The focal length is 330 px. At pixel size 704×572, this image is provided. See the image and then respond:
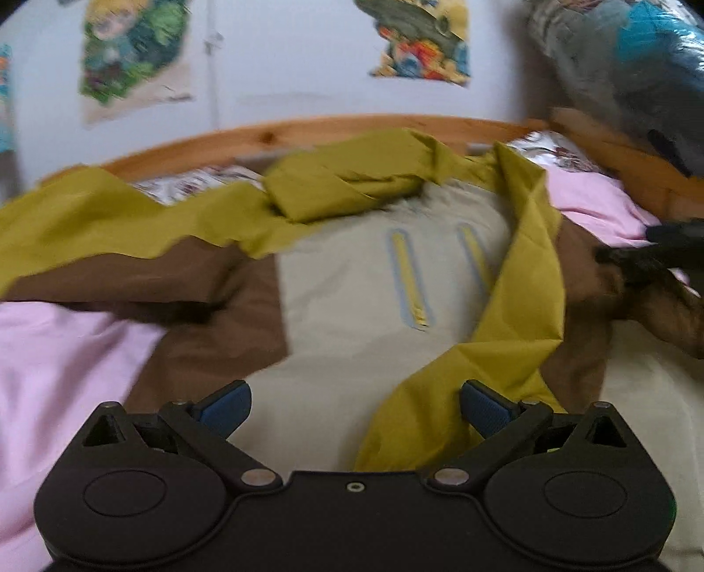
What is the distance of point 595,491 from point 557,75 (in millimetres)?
761

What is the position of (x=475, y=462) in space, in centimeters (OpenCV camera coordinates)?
(2.6, 3.5, 6.4)

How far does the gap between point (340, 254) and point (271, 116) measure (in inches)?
14.15

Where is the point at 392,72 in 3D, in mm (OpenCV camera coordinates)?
(70, -459, 537)

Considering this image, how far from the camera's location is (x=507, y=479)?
55mm

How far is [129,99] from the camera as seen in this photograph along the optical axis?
1.394ft

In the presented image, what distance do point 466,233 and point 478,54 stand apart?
1.647 feet

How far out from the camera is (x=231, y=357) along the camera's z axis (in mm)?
247

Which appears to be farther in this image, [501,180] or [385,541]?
[501,180]

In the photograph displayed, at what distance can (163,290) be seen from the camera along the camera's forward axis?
0.809 ft

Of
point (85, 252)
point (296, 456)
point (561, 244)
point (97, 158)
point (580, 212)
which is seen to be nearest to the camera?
point (296, 456)

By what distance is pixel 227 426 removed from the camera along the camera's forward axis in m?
0.11

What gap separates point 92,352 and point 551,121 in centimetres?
87.4

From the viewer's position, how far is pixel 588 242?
325 millimetres

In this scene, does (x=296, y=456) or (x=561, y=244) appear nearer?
(x=296, y=456)

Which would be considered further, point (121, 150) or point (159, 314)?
point (121, 150)

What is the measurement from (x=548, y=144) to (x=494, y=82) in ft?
0.79

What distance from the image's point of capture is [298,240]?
0.40 meters

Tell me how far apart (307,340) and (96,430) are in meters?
0.21

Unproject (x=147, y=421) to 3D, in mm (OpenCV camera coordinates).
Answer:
(-62, 35, 79)

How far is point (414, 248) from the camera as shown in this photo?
0.38 metres

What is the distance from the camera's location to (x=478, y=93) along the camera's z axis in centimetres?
59.0

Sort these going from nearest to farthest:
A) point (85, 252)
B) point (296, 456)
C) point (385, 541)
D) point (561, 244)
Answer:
point (385, 541) → point (296, 456) → point (85, 252) → point (561, 244)
